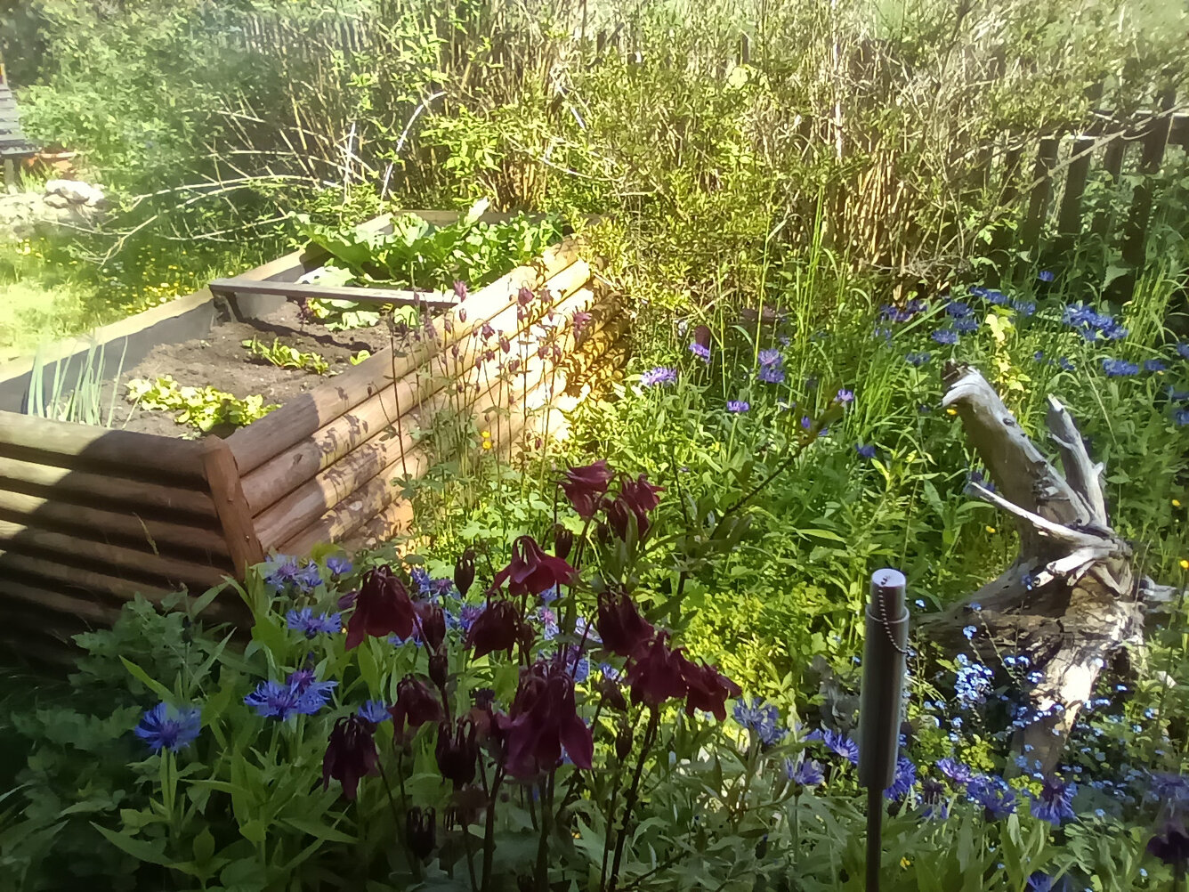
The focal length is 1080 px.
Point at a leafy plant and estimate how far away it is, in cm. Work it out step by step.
Pixel: (198, 403)
Edges: (127, 390), (279, 407)
Size in pixels = √((279 − 127)² + (407 − 390)²) = 153 px
True size ≈ 37.7 cm
Distance = focal length × true size ÷ size in pixels = 1080 × 37.7 ÷ 153 = 266.1 cm
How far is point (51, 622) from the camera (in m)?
2.352
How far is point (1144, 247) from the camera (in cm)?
214.9
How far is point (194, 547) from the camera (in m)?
2.127
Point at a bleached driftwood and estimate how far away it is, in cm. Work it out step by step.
Pixel: (1049, 570)
Edges: (974, 370), (1056, 763)
Size in pixels = √((1056 − 974)² + (763 − 370)²) = 401 px
True size ≈ 75.7 cm
Distance = focal length × true size ÷ size in pixels = 1080 × 75.7 ÷ 401 = 203.9 cm
